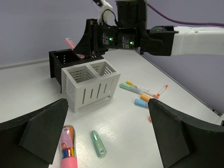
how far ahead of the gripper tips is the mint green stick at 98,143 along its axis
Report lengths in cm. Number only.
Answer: 4.7
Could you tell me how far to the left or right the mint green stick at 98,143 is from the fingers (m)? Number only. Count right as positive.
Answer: -0.040
